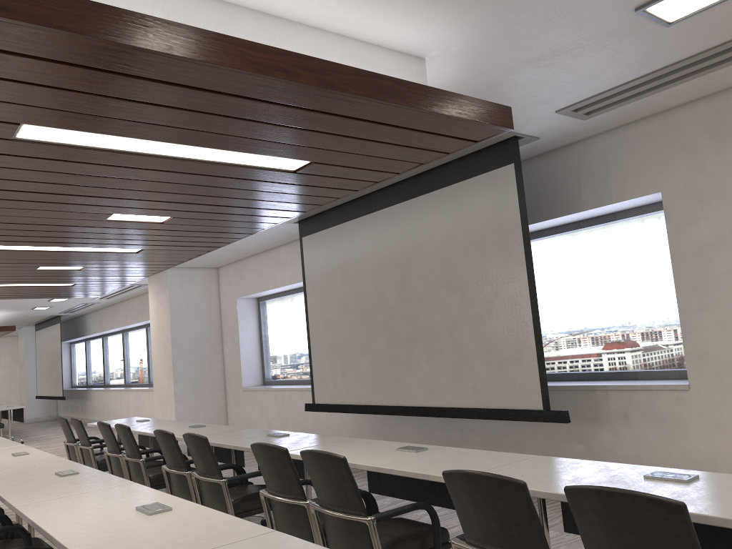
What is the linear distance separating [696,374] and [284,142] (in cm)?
335

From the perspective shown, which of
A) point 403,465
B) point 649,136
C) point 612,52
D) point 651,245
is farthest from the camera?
point 651,245

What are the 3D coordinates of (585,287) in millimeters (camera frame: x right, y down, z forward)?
(1970, 116, 5699)

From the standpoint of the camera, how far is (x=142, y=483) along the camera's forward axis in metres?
5.27

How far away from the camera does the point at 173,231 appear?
204 inches

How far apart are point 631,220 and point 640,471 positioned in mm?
3201

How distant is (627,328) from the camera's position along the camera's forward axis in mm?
5383

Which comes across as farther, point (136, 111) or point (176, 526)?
point (136, 111)

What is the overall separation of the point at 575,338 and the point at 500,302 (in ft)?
3.67

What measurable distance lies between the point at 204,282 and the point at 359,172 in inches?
280

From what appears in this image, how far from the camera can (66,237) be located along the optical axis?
5.05 m

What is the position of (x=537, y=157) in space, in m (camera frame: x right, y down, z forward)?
(1.52, -1.03, 5.59)

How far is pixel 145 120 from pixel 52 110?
366mm

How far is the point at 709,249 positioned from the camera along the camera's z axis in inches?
175

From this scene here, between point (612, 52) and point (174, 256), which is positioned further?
point (174, 256)

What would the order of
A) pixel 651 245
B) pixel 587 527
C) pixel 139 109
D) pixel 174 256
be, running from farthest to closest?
1. pixel 174 256
2. pixel 651 245
3. pixel 139 109
4. pixel 587 527

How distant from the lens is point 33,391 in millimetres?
19335

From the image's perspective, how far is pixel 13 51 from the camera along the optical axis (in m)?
2.09

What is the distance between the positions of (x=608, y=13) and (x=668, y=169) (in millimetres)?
1910

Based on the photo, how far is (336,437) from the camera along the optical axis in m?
4.47

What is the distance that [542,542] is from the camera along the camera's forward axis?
208cm

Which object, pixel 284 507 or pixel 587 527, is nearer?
pixel 587 527

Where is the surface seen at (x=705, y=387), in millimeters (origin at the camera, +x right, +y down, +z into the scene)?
(2394, 793, 4475)
